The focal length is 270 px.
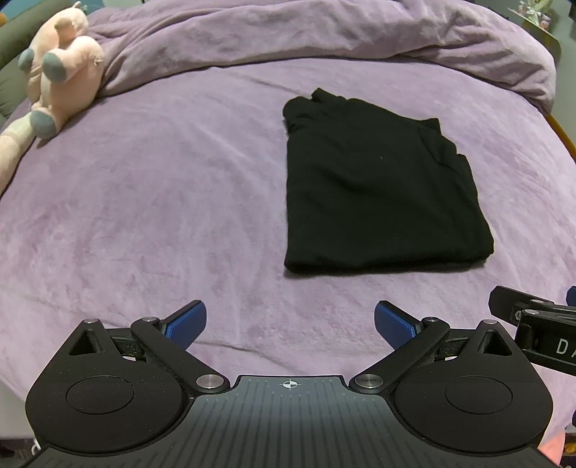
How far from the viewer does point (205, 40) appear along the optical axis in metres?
0.48

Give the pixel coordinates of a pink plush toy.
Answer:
[54,76]

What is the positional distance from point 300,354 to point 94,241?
30.3 cm

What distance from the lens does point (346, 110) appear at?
337mm

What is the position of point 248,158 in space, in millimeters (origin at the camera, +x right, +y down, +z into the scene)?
(-54, -105, 347)

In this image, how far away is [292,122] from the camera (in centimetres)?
33.9

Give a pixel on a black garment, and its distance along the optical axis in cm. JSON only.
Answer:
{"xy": [378, 191], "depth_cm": 26.1}

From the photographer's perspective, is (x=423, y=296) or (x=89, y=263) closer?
(x=423, y=296)

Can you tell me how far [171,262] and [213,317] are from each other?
8.2 centimetres

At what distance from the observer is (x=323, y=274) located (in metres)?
0.25

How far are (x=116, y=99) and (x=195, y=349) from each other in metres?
0.64

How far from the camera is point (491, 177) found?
0.985 feet

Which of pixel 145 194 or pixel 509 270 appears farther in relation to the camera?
pixel 145 194

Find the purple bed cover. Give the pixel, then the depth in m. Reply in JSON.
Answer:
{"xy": [162, 202], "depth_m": 0.322}

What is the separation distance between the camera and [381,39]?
0.44 metres

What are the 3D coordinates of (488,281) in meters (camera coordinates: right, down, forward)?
(0.216, 0.047, 0.231)

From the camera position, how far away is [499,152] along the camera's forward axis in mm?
325

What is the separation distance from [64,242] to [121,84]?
0.46 m

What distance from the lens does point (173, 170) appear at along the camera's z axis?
0.35 metres

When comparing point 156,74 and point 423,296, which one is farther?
point 156,74
